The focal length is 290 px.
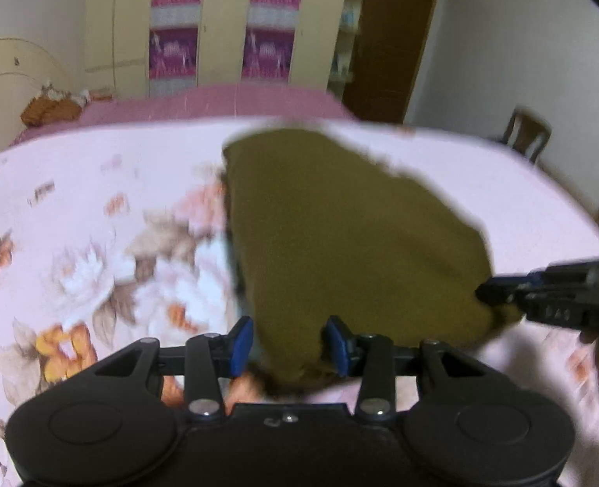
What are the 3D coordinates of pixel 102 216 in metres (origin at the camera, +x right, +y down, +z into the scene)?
(-0.201, -0.030, 0.248)

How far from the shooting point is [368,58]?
2.342 metres

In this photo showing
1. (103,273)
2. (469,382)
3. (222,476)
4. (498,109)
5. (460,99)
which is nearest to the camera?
(222,476)

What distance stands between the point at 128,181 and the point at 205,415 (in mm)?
320

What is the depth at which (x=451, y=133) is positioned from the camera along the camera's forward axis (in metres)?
2.359

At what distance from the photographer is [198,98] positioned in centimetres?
136.1

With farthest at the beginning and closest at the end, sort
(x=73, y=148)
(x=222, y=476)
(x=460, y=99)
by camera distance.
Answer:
(x=460, y=99)
(x=73, y=148)
(x=222, y=476)

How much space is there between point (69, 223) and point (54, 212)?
4.0cm

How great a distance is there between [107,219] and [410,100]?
325.3cm

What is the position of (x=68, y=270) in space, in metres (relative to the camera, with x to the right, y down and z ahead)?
(-0.200, 0.021, 0.193)

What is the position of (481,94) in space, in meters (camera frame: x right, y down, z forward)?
(1.570, -1.299, 1.904)

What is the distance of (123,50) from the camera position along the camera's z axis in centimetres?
148.3

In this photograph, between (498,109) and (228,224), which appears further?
(498,109)

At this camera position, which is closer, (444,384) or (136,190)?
(444,384)

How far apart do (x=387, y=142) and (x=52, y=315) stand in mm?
535

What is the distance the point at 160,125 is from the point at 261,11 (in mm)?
1887

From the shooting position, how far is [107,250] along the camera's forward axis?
0.219m

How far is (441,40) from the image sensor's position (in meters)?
2.130

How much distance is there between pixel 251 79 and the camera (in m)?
1.972

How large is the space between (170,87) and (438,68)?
8.171ft

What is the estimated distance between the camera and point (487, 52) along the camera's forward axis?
1675 millimetres

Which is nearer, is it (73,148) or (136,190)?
(136,190)

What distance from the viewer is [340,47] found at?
221.5cm
